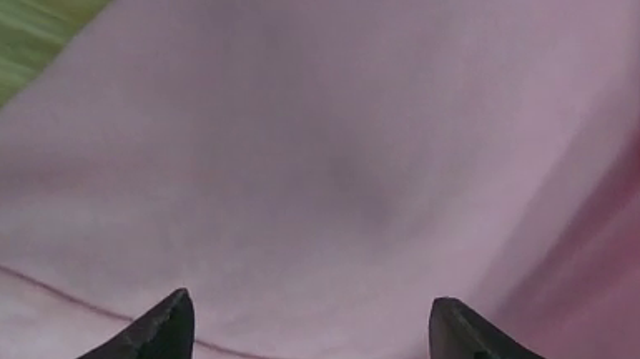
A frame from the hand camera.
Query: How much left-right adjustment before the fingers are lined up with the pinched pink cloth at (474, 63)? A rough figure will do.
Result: right 4 centimeters
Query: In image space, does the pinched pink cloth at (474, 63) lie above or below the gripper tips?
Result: above
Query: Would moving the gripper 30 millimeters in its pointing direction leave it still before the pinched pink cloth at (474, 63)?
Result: yep
